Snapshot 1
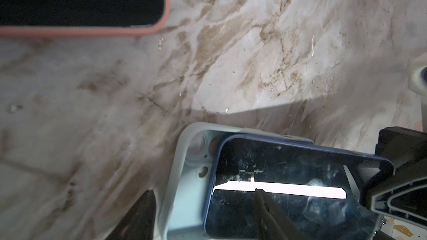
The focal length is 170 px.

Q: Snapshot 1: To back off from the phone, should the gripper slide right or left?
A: left
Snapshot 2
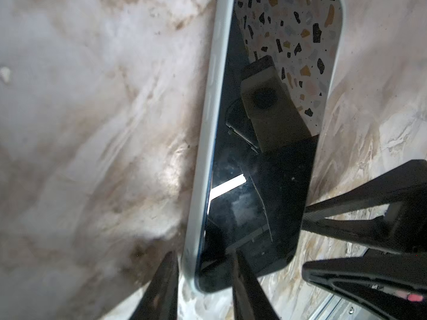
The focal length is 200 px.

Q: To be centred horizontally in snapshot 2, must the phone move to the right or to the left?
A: left
